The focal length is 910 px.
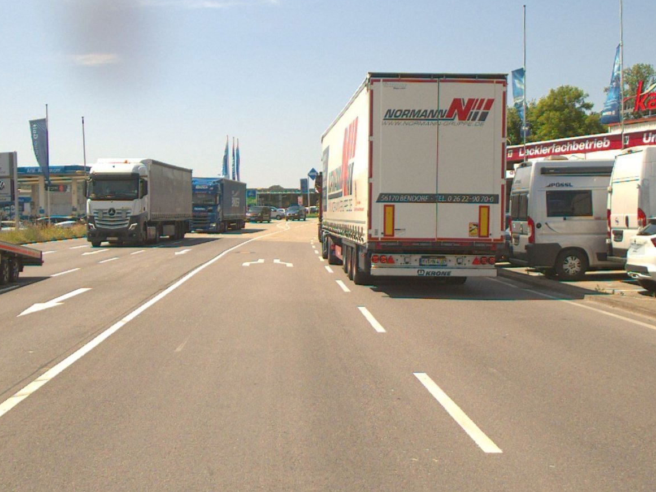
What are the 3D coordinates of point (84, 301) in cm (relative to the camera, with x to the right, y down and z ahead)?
(-420, 92, 1556)

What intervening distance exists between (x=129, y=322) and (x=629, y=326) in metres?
6.70

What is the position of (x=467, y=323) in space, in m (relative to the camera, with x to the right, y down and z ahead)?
(1.93, 1.03, 12.87)

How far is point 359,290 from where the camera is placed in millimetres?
18311

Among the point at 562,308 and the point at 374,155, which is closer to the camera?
the point at 562,308

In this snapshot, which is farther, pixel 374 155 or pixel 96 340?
pixel 374 155

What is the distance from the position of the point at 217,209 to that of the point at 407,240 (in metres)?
51.8

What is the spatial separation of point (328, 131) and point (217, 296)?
37.9 feet

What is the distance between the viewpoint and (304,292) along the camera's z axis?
57.9 ft

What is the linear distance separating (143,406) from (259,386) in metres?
1.29

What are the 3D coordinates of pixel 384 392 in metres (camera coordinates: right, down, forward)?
(0.49, 1.23, 8.09)

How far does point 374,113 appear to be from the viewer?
1633 cm

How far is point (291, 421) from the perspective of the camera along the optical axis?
6.89m

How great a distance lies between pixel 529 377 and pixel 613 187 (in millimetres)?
12879

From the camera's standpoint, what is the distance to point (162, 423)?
677 cm

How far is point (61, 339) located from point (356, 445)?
567 cm

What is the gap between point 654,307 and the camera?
13971mm

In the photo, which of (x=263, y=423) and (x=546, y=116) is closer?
(x=263, y=423)

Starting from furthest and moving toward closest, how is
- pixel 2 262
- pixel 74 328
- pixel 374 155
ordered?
1. pixel 2 262
2. pixel 374 155
3. pixel 74 328

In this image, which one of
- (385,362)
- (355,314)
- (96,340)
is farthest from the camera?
(355,314)

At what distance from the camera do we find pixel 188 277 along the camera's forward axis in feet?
68.5

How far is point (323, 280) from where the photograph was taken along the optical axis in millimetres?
20893

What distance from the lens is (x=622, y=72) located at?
44.8m
